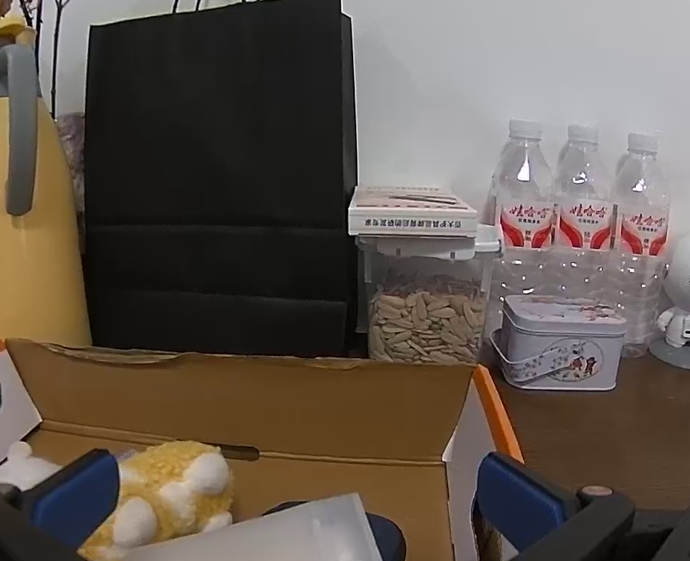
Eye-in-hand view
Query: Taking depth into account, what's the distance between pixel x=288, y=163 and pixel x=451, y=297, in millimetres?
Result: 173
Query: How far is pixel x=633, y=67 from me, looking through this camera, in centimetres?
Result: 49.7
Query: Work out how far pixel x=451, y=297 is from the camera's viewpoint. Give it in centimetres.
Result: 44.4
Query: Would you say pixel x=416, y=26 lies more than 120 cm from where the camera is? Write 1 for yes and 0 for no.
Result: 0
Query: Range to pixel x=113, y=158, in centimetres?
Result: 47.5
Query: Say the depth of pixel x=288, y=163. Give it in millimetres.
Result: 451
